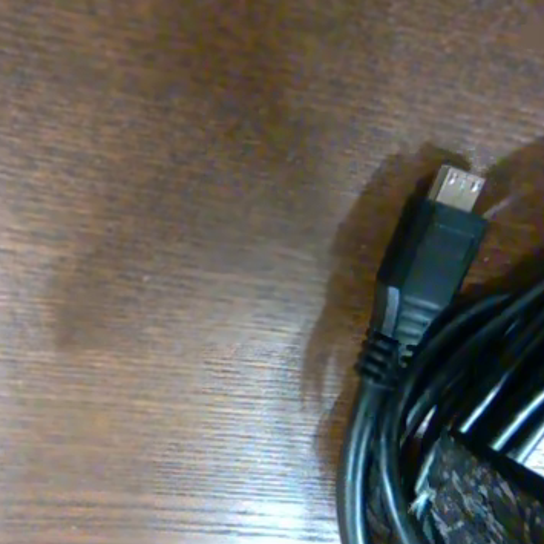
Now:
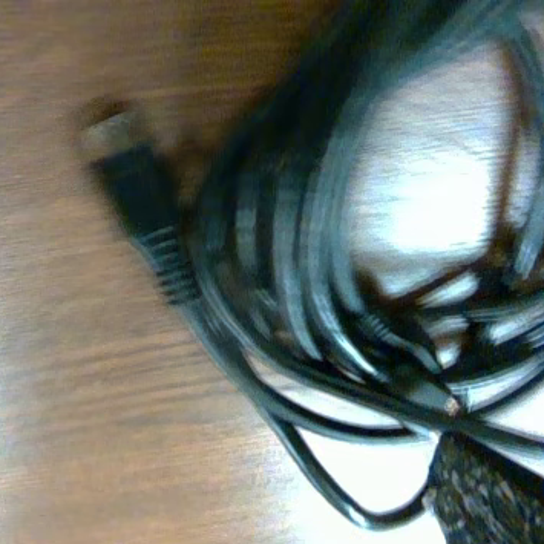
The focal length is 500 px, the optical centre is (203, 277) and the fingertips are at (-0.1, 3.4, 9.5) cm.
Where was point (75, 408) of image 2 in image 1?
out of view
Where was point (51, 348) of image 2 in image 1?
[34, 484]
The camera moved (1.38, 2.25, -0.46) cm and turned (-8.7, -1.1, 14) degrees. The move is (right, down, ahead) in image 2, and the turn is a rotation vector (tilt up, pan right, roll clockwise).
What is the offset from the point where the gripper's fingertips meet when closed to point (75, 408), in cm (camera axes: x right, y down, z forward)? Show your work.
Same point in image 1: out of view, so can't triangulate
Depth by eye ≈ 15.6 cm
Right of the camera = (x - centre x) · depth / focal length = (75 - 203) · 15.6 / 500 = -4.0 cm
Down from the camera = (y - centre y) · depth / focal length = (408 - 277) · 15.6 / 500 = 4.1 cm
From the fingertips = (right, down, depth) - fingertips = (-4.0, 4.1, 15.6) - (-0.1, 3.4, 9.5) = (-3.9, 0.7, 6.1) cm
Between the fingers? no
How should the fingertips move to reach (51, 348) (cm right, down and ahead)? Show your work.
Same point in image 1: (34, 484)
Lens distortion: small
With the camera's turn undone = (34, 484) rotated by (8.7, 1.1, -14) degrees = (96, 430)
Parallax in y = 430 - 348 = 82 px
Pixels from centre = 430 - 277 = 153 px
Depth = (focal length · move down - pixels from centre · move ahead) / parallax = (500 · 2.25 - 153 · (-0.46)) / 82 = (1125 - (-70.38)) / 82 = 1195.38 / 82 = 14.6 cm
Right of the camera = (x - centre x) · depth / focal length = (51 - 203) · 14.6 / 500 = -4.4 cm
Down from the camera = (y - centre y) · depth / focal length = (348 - 277) · 14.6 / 500 = 2.1 cm
From the fingertips = (right, down, depth) - fingertips = (-4.4, 2.1, 14.6) - (-0.1, 3.4, 9.5) = (-4.3, -1.3, 5.1) cm
Between the fingers? no
